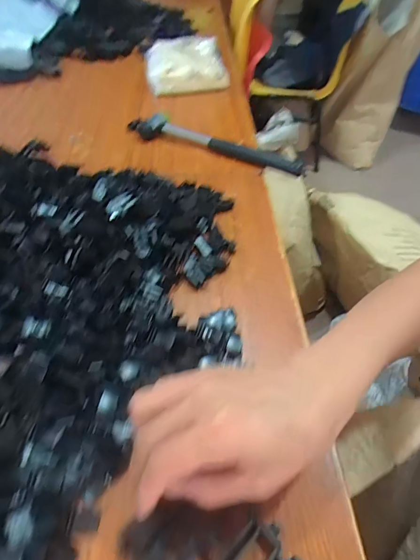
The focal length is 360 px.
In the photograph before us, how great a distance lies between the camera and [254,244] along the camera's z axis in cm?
37.8

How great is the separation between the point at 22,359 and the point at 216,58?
1.974 ft

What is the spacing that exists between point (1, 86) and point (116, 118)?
24.6 centimetres

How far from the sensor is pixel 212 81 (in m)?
0.629

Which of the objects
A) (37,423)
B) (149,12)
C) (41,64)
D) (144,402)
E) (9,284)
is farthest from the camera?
(149,12)

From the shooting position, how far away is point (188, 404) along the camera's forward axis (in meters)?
0.191

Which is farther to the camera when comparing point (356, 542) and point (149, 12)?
point (149, 12)

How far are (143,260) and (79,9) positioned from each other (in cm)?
98.9

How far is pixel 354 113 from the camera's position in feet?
5.147

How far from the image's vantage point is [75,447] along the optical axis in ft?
0.747

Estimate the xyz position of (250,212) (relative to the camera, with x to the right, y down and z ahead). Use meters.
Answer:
(0.046, -0.076, 0.407)

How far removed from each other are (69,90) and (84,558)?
0.670 m

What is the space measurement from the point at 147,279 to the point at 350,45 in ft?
4.328

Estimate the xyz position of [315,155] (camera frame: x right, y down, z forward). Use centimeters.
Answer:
(49.8, -58.7, 169.4)

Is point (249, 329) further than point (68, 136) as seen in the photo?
No

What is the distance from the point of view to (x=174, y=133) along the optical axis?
1.668 feet

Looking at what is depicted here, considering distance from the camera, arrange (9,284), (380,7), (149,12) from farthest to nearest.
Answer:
(380,7) → (149,12) → (9,284)

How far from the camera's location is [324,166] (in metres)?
1.607

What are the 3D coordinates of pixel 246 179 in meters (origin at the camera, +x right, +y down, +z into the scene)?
(0.045, -0.125, 0.447)

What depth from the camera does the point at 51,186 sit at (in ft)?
1.217

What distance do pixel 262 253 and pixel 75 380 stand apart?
0.213 metres

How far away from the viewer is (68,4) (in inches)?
36.57
